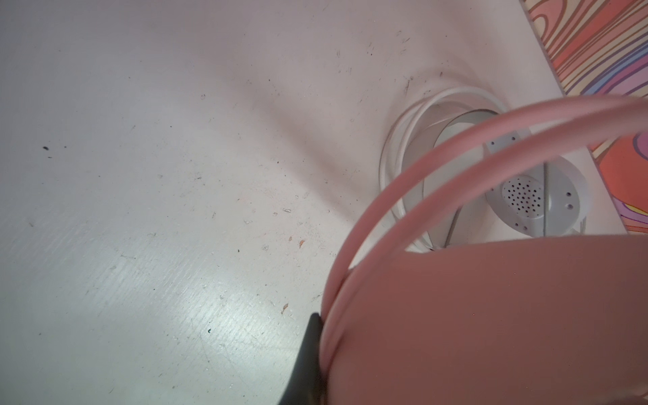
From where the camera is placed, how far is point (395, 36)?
9.53 inches

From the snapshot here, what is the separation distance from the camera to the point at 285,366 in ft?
0.78

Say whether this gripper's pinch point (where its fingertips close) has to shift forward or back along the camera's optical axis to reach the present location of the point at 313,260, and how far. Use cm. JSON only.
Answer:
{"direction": "forward", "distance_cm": 14.2}

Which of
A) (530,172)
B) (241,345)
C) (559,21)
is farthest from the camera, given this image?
(559,21)

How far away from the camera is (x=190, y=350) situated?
20.3 cm

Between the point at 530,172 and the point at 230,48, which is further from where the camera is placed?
the point at 530,172

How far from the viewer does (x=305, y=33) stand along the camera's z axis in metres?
0.21

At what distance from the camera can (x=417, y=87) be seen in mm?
259

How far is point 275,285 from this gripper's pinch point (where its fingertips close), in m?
0.14

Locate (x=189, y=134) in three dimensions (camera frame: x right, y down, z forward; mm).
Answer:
(-111, -49, 185)

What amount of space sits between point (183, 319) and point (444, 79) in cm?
36.2

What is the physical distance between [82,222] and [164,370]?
5.25 inches

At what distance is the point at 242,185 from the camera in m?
0.20

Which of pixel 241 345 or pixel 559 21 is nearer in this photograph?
pixel 241 345

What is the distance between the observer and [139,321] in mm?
187

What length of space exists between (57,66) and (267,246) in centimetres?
19.0

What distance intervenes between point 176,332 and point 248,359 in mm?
71

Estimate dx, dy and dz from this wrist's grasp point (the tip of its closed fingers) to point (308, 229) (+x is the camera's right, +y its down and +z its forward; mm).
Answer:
(-16, -22, 137)

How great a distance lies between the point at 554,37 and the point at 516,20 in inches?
3.87

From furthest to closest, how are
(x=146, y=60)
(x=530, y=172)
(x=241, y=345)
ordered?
(x=530, y=172) → (x=241, y=345) → (x=146, y=60)

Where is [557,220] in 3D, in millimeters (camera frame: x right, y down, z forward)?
(254, 22, 247)

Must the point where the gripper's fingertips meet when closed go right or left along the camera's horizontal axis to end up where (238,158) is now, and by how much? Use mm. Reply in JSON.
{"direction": "left", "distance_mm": 75}

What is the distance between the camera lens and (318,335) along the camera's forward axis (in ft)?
0.26

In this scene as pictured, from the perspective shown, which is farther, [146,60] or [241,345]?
[241,345]

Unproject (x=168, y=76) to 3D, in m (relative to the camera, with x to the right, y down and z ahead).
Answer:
(-0.121, -0.089, 0.176)

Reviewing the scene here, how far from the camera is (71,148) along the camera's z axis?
0.16 m

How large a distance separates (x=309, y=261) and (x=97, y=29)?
0.24m
